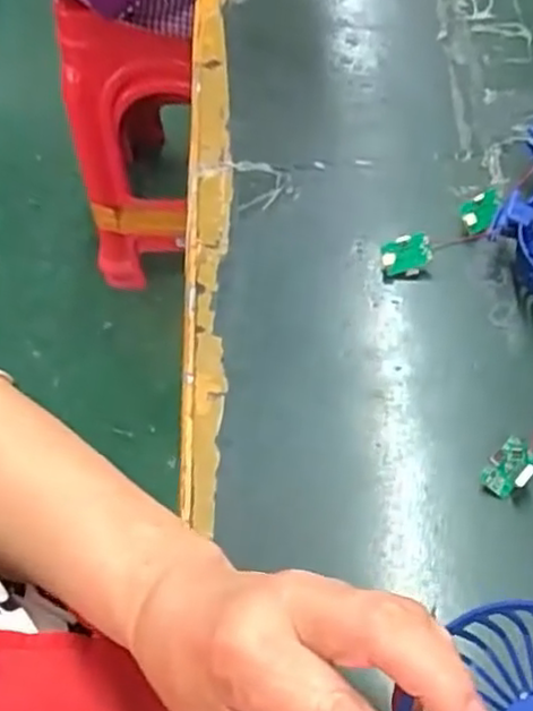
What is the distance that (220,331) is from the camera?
0.487 meters

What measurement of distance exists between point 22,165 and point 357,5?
3.377ft

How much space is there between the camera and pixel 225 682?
24.3 centimetres

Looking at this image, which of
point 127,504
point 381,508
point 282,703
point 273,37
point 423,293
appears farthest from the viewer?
point 273,37

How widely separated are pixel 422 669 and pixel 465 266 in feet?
1.005

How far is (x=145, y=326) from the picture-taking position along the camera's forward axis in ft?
4.559

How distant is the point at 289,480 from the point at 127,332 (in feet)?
3.320

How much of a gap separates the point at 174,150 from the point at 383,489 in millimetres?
1344

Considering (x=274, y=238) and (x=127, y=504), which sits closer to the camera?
(x=127, y=504)

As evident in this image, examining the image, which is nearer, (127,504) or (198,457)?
(127,504)

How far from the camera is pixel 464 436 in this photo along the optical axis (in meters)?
0.405

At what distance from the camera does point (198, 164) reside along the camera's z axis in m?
0.548

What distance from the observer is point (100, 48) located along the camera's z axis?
1081mm

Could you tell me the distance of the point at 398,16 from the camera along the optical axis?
0.618 metres

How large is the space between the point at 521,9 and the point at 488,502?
41.4 cm

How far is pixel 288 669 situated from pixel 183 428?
8.81 inches

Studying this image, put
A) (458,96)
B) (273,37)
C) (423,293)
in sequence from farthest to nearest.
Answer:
(273,37), (458,96), (423,293)

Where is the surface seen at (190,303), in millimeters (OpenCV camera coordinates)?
(-46, -29, 493)

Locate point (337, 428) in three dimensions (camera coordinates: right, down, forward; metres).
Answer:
(0.042, 0.043, 0.431)

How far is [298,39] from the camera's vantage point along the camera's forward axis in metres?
0.623

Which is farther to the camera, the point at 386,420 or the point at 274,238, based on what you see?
the point at 274,238

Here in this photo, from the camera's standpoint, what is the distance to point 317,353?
1.517 feet

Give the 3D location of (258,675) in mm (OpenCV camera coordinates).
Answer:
(-3, 105, 236)
